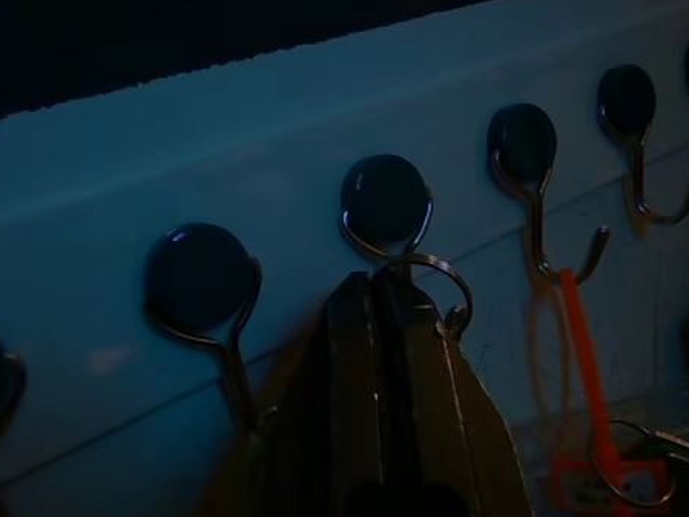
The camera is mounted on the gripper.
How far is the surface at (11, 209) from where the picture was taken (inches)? 3.8
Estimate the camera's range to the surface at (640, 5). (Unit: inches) 6.7
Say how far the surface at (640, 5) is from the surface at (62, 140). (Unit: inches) 6.3
